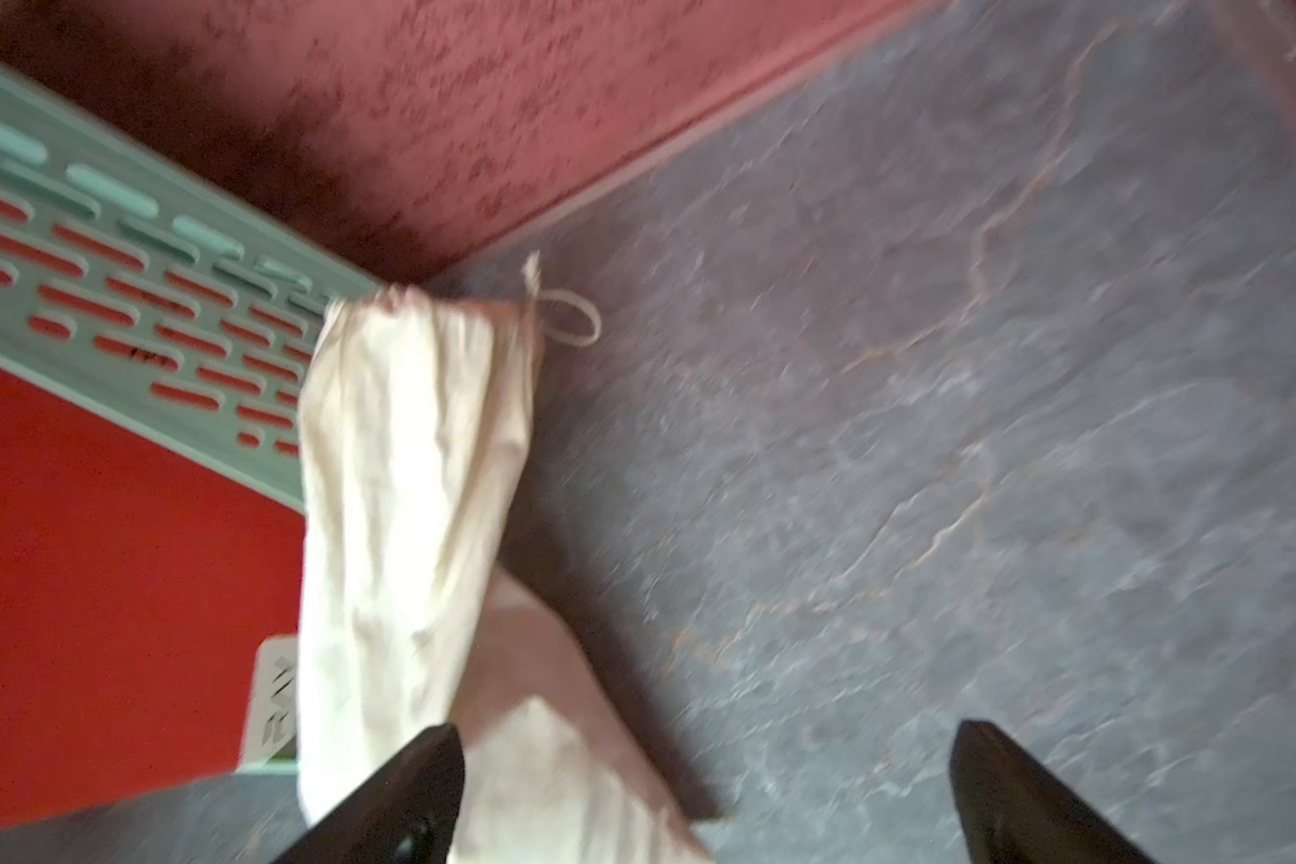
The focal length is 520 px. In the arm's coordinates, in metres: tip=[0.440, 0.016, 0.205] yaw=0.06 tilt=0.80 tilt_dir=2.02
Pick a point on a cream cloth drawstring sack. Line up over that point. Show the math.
Cream cloth drawstring sack: pixel (430, 640)
Going straight down, the gripper lands at: (839, 662)
Gap right in the picture: about -0.148 m
Gap up in the picture: about 0.012 m
Picture right, in the arm's axes = (cos(yaw), sin(yaw)) = (cos(0.06), sin(0.06)) = (0.998, 0.060)
Picture up, in the arm's axes = (-sin(yaw), cos(yaw)) = (-0.060, 0.998)
Move = gap right * picture right + gap up * picture up = -0.148 * (0.998, 0.060) + 0.012 * (-0.060, 0.998) = (-0.148, 0.003) m
New position = tip + move = (0.440, 0.016) + (-0.148, 0.003) = (0.292, 0.019) m
Length of the move = sqrt((-0.148)^2 + 0.003^2) = 0.148 m
Lined up before moving (within 0.02 m)? 0.148 >= 0.02, so no
